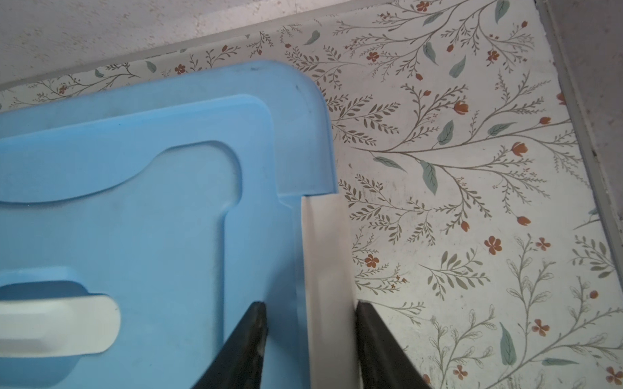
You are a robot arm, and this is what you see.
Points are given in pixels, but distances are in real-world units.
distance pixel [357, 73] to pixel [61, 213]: 312 millimeters
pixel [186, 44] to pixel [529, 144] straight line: 498 millimeters
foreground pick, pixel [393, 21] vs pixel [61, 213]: pixel [61, 213]
